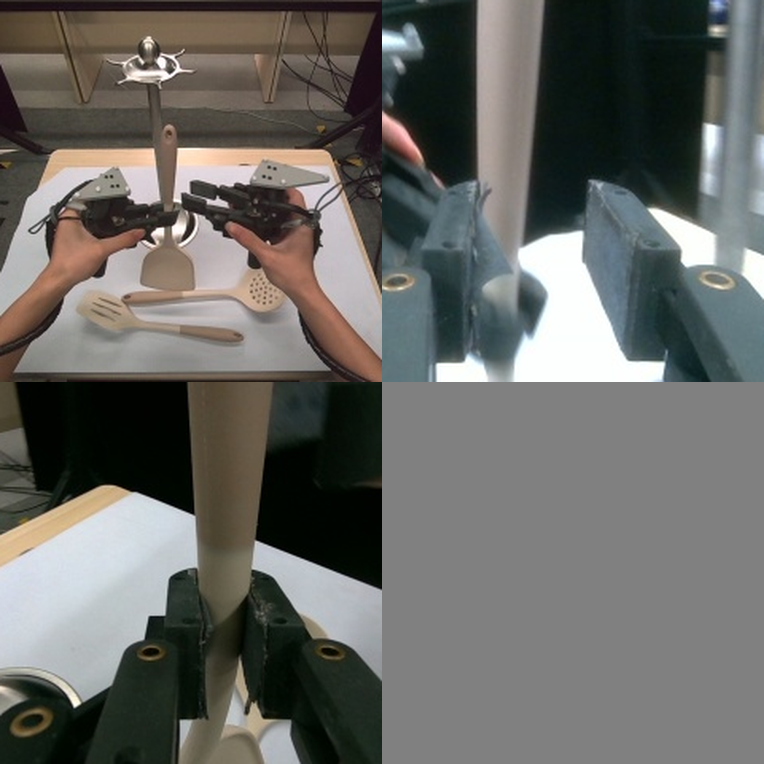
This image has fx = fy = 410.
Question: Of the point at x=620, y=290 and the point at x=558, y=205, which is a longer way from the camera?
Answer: In this photo, of the point at x=620, y=290 and the point at x=558, y=205, the more distant one is the point at x=558, y=205.

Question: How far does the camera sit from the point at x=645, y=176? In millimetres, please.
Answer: The distance between the lens and the point at x=645, y=176 is 1469 millimeters.

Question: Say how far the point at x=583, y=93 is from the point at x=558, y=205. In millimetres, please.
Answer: A string stretched from the point at x=583, y=93 to the point at x=558, y=205 would measure 379 millimeters.

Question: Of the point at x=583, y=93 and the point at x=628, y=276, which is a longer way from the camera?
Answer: Comparing the point at x=583, y=93 with the point at x=628, y=276, the object at greater depth is the point at x=583, y=93.

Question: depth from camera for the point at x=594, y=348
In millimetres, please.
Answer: The depth at the point at x=594, y=348 is 423 millimeters.

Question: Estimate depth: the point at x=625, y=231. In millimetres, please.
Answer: From the viewpoint of this photo, the point at x=625, y=231 is 81 millimeters away.

